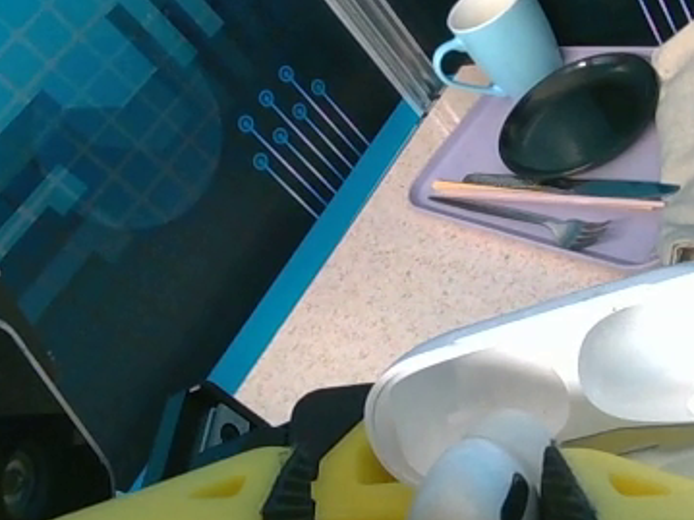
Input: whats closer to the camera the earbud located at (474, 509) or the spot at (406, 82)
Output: Of the earbud located at (474, 509) and the spot at (406, 82), the one in front from the camera's view is the earbud located at (474, 509).
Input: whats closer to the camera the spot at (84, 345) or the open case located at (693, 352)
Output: Of the spot at (84, 345) and the open case located at (693, 352), the one in front from the camera's view is the open case located at (693, 352).
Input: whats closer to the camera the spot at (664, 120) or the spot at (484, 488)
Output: Of the spot at (664, 120) and the spot at (484, 488), the one in front from the camera's view is the spot at (484, 488).
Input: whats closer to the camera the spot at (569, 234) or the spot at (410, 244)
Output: Of the spot at (569, 234) and the spot at (410, 244), the one in front from the camera's view is the spot at (569, 234).
